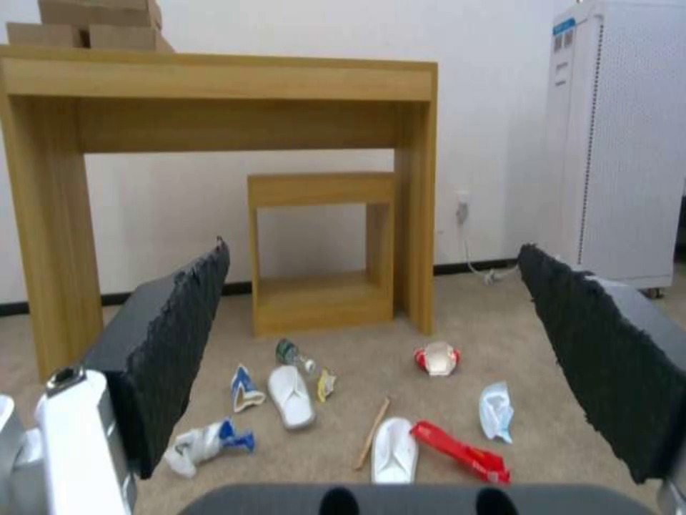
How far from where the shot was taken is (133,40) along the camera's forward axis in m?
1.026

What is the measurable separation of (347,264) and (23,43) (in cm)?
140.9

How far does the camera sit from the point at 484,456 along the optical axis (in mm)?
742

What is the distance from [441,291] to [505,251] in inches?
24.30

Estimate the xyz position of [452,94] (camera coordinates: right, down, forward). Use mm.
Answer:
(614, -675, 1911)

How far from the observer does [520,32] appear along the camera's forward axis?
193.4cm

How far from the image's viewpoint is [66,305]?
3.905 ft

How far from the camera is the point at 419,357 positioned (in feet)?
3.715

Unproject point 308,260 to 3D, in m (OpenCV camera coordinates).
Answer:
(-0.189, 0.021, 1.860)

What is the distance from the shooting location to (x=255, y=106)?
1.419m

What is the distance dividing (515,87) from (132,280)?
2227 mm

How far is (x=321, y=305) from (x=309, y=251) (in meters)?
0.482

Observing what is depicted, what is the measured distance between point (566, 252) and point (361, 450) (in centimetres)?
131.6

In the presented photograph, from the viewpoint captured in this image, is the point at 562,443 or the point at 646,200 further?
the point at 646,200

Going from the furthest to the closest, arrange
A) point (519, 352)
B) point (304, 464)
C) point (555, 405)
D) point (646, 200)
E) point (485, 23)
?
point (485, 23) → point (646, 200) → point (519, 352) → point (555, 405) → point (304, 464)

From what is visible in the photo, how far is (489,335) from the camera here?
134.1 centimetres

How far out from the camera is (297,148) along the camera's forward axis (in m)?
1.494

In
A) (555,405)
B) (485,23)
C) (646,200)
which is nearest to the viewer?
(555,405)

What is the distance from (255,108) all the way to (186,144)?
0.301 meters

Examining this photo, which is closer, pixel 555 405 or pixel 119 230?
pixel 555 405

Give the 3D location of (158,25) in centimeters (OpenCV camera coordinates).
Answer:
(-63.1, -59.1, 116.5)

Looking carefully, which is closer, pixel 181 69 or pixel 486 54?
pixel 181 69

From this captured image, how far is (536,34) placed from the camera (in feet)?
6.404
